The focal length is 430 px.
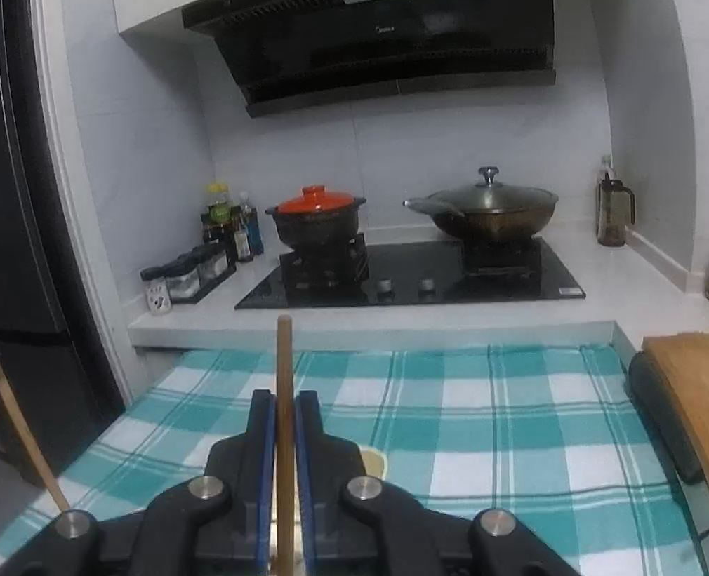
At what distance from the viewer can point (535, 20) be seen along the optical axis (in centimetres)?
85.0

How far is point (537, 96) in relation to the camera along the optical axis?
1.07 metres

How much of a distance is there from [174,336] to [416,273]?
1.869 feet

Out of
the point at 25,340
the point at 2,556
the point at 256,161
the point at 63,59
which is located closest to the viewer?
the point at 2,556

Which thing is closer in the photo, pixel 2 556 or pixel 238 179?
pixel 2 556

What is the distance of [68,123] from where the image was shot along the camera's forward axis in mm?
708

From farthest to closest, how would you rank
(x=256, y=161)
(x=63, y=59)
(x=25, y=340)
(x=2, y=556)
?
(x=256, y=161) → (x=25, y=340) → (x=63, y=59) → (x=2, y=556)

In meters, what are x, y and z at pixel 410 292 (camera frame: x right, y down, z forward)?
(0.119, 0.009, 0.915)

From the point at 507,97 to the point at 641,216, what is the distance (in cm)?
49.2

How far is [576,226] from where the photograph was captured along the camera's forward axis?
3.896 ft

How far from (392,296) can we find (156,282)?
533 millimetres

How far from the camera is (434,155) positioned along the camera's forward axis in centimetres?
120.4

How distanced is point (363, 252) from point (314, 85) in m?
0.48

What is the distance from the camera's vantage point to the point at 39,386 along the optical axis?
3.289 ft

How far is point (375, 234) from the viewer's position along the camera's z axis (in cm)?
130.9

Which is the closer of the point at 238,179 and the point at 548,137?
the point at 548,137

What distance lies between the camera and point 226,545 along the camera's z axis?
6.5cm

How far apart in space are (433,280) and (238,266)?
0.60 meters

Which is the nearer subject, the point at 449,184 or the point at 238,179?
the point at 449,184

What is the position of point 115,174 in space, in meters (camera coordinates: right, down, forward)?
(-0.549, -0.270, 0.870)

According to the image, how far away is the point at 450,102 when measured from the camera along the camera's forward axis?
3.723ft

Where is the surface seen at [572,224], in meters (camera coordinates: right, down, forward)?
(0.671, -0.189, 1.186)

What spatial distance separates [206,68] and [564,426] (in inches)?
53.68
